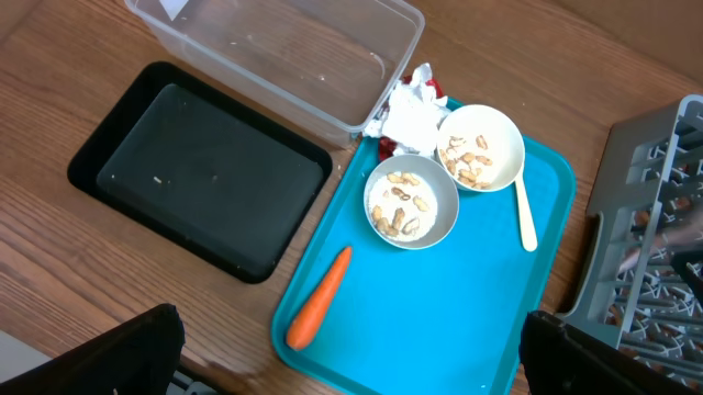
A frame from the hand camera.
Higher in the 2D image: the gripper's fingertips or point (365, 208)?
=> point (365, 208)
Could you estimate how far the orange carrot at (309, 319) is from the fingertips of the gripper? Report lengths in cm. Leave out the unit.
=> 34.5
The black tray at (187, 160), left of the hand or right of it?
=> left
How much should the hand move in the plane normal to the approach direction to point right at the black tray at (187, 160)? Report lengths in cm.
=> left 21.6, down 8.8
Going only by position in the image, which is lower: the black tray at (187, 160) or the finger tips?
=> the finger tips
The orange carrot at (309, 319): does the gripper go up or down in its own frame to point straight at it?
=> down
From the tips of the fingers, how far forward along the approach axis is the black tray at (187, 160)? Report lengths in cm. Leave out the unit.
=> 36.7
